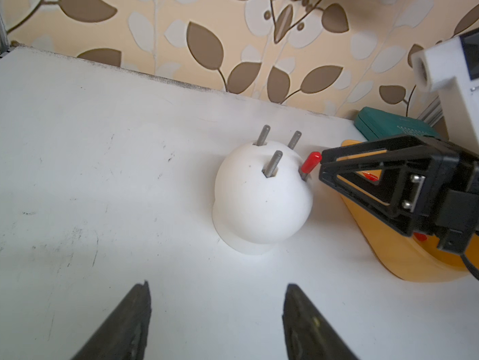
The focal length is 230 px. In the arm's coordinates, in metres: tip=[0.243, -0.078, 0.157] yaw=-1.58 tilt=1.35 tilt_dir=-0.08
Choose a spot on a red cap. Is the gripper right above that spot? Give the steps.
Red cap: at (313, 158)
Spot straight below the gripper: below the picture
Gap right in the picture ~ 0.102 m
Gap up in the picture ~ 0.136 m
Picture right, in the arm's axes = (cos(yaw), sin(yaw)) = (cos(-1.58), sin(-1.58)) = (-0.009, -1.000)
Picture up, in the arm's axes = (-sin(yaw), cos(yaw)) = (1.000, -0.009)
Move = gap right * picture right + gap up * picture up = 0.102 * (-0.009, -1.000) + 0.136 * (1.000, -0.009) = (0.135, -0.103) m
Goal = tip + move = (0.243, -0.078) + (0.135, -0.103) = (0.378, -0.181) m
Distance to move = sqrt(0.135**2 + (-0.103)**2) = 0.170 m
Lined up (within 0.02 m)? 0.170 >= 0.02, so no
